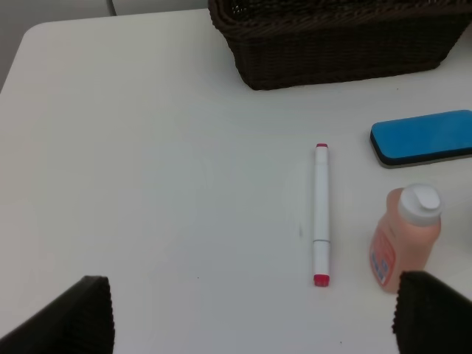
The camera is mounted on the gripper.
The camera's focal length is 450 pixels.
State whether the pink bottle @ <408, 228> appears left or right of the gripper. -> right
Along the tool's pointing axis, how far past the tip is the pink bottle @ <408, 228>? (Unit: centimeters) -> 16
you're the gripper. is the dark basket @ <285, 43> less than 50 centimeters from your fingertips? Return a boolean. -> True
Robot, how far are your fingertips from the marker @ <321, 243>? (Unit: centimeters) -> 27
